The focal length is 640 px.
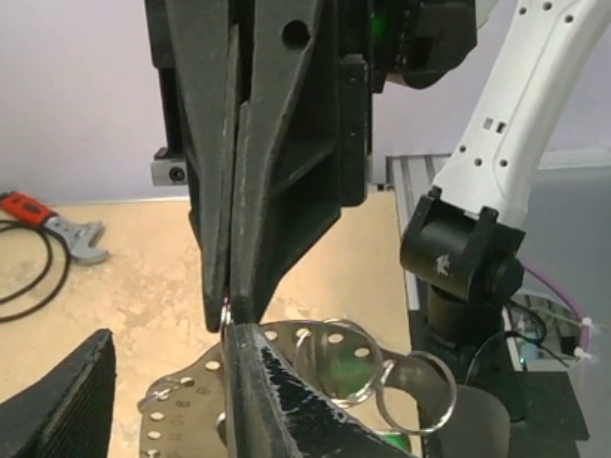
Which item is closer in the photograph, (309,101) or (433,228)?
(309,101)

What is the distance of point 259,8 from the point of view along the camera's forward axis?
0.580ft

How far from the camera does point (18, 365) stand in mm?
623

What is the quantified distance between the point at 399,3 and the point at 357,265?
436 mm

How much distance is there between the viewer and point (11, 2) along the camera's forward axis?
724 mm

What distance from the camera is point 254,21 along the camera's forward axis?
17.7cm

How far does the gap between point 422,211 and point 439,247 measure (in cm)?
3.3

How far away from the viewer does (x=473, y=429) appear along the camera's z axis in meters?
0.525

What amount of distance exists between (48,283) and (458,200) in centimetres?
47.1

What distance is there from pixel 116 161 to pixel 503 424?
1.938 feet

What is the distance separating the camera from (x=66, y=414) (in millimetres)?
89

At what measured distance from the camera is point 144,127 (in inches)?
32.60

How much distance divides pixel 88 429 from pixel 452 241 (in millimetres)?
444

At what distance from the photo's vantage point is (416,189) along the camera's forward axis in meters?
0.805

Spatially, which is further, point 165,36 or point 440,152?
point 440,152

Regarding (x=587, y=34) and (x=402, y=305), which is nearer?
(x=587, y=34)

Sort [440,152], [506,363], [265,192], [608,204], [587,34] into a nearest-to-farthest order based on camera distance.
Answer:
[265,192] → [587,34] → [506,363] → [608,204] → [440,152]

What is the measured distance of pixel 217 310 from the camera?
6.15 inches

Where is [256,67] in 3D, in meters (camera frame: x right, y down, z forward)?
(-0.014, -0.044, 0.174)

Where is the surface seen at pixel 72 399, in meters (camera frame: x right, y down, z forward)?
(-0.036, 0.026, 0.094)

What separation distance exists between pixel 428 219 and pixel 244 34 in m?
0.372

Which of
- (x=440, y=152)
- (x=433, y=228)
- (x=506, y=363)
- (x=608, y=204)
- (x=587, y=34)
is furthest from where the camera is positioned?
(x=440, y=152)

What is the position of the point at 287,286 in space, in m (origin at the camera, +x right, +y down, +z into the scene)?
(-0.021, 0.061, 0.690)
